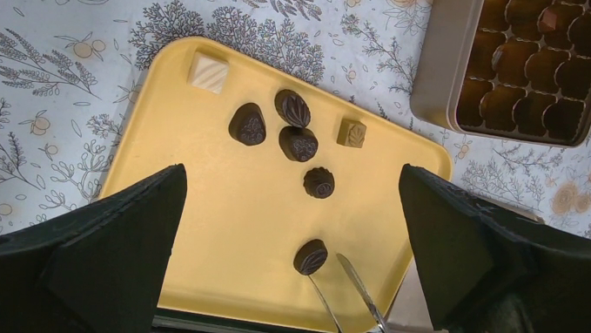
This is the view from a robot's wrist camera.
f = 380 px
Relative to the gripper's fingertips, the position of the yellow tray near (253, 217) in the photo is lower.
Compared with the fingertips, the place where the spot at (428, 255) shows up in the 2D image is lower.
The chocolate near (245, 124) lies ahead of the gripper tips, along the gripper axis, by 11.3cm.
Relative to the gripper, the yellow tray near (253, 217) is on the left.
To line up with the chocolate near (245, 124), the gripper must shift left.
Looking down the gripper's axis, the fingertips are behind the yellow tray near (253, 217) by 7.2cm.
